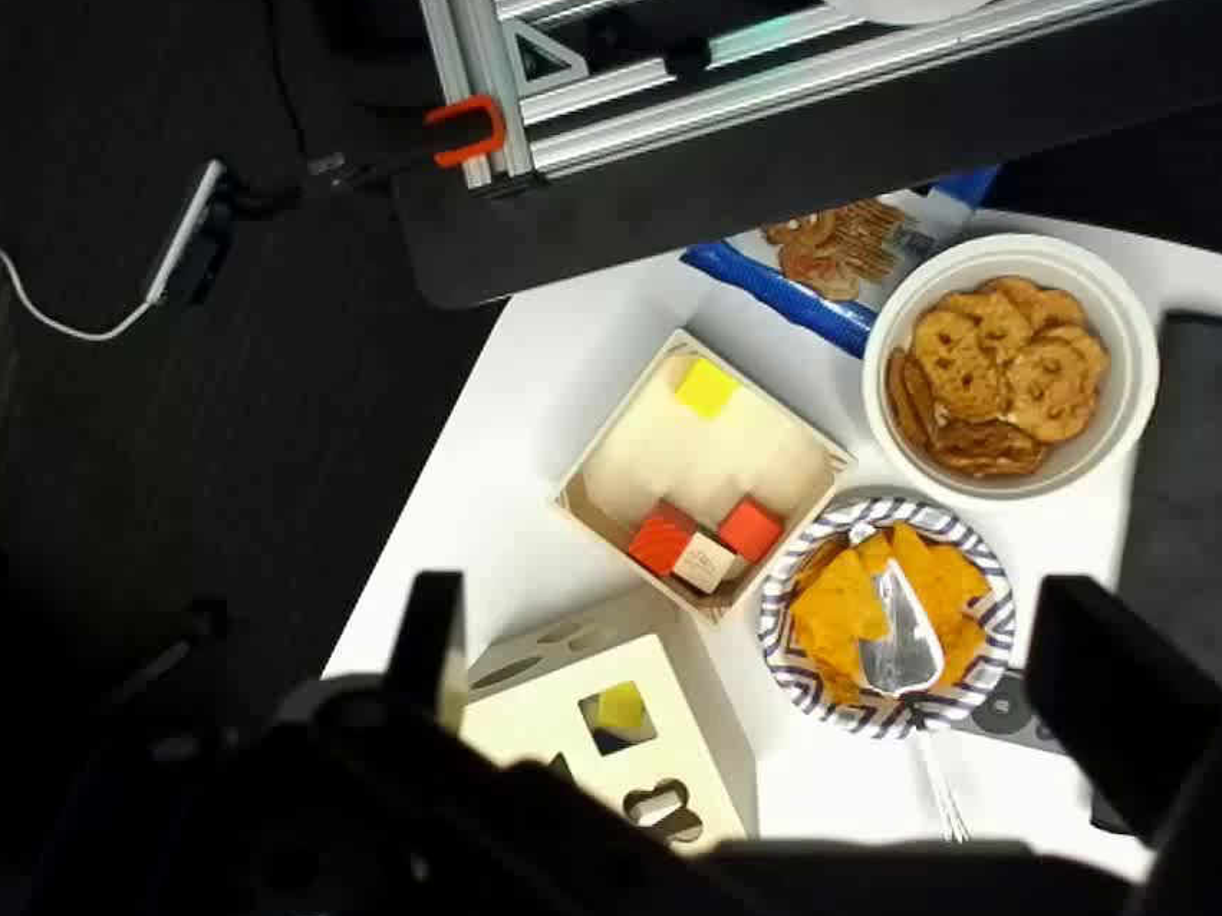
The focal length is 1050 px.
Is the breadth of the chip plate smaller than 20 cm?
yep

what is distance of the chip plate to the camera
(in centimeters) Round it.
64 cm

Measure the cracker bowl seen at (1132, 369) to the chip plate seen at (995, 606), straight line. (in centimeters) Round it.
16 cm

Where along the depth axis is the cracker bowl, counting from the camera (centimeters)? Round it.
59 cm

